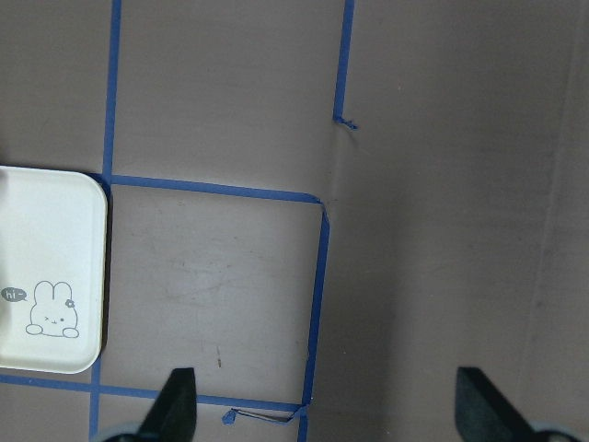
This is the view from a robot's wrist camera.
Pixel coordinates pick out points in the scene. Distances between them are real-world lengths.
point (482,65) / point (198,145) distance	31.0 cm
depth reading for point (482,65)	44.5 cm
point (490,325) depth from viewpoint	47.4 cm
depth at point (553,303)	47.1 cm
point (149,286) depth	47.2 cm
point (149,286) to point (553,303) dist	44.7 cm
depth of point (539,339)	47.5 cm
